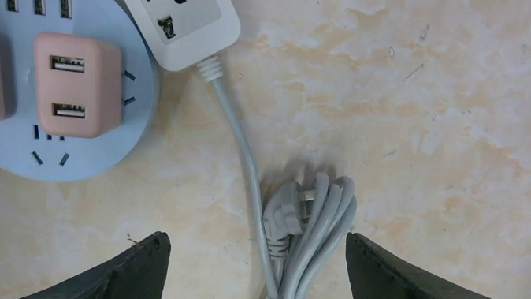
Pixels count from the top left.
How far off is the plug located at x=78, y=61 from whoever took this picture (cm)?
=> 13.3
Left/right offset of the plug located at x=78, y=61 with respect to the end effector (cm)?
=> left: 6.9
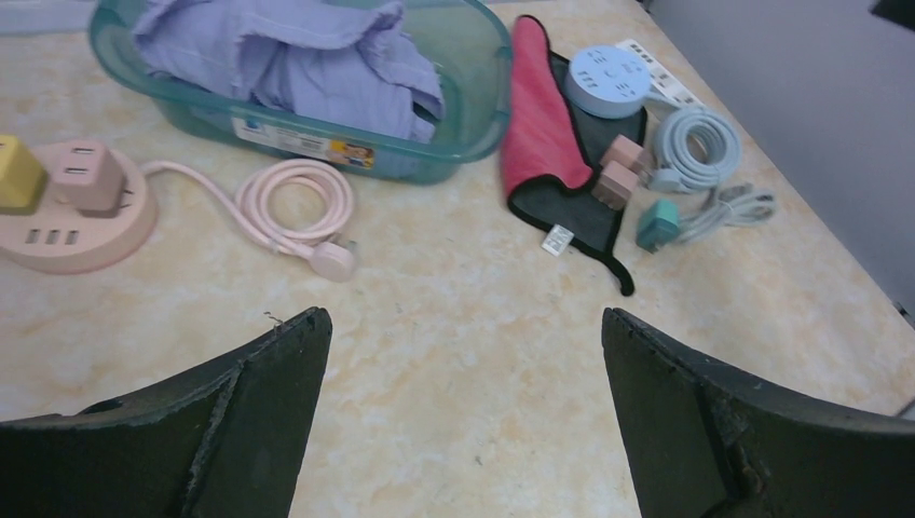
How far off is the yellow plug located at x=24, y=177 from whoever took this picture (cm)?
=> 32.5
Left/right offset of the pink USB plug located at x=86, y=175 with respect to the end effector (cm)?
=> left: 26.8
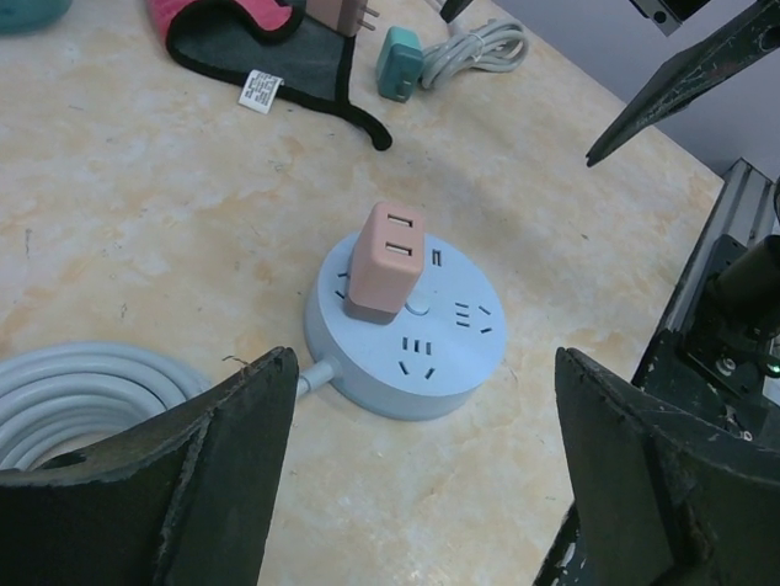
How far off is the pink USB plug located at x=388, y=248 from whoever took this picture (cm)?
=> 23.9
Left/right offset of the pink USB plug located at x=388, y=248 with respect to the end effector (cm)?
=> left: 1.6
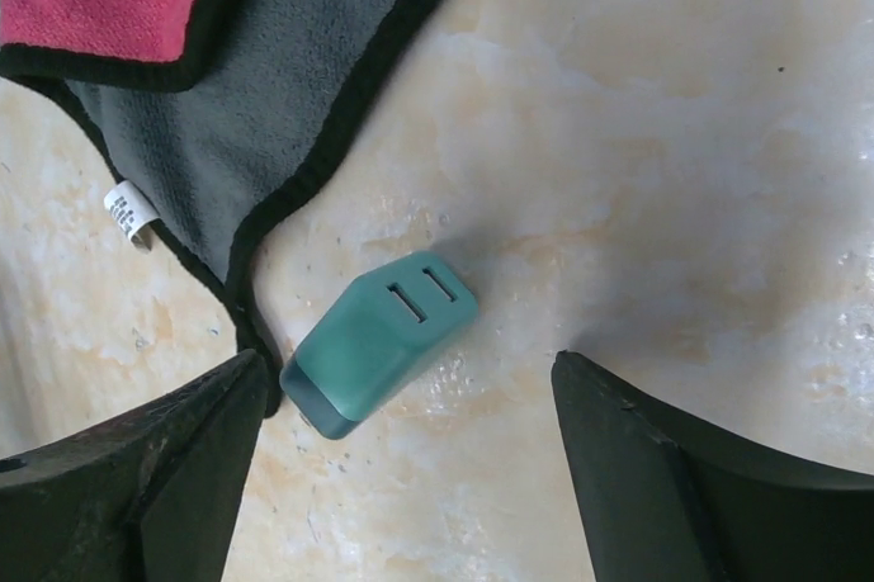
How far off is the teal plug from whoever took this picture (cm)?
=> 14.4
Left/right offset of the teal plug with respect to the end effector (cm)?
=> left: 0.3
